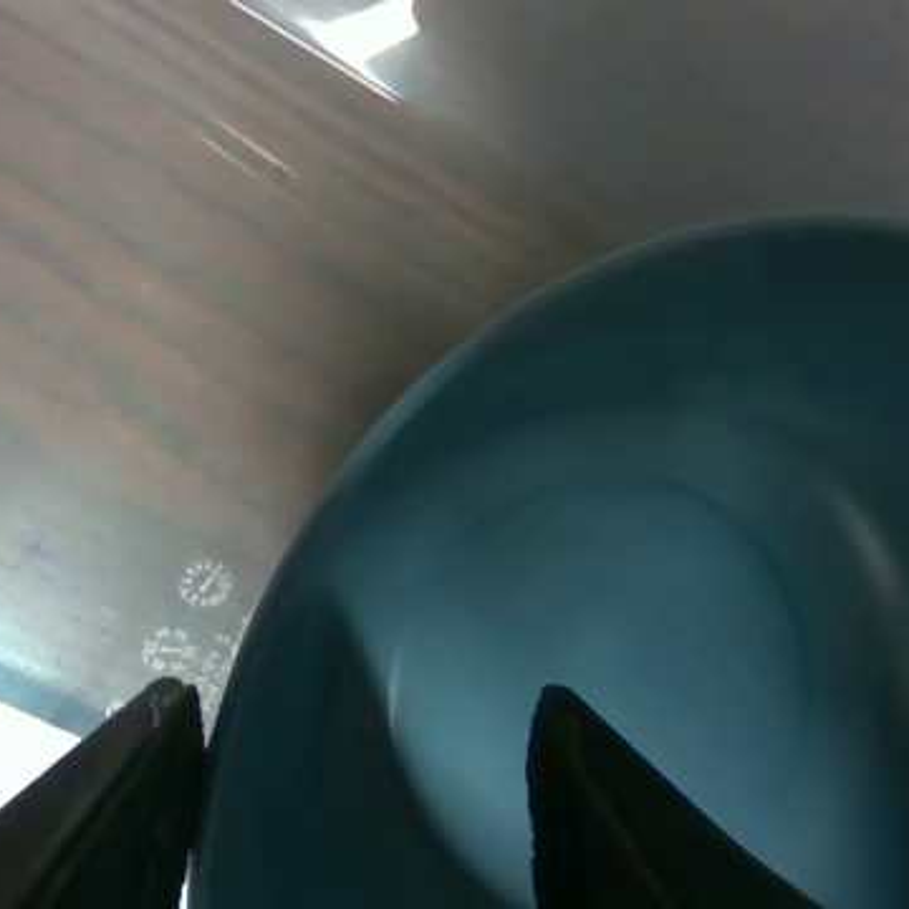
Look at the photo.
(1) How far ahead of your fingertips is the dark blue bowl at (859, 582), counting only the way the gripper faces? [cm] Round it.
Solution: 6cm
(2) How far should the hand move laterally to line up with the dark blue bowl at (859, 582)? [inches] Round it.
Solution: 4in to the right
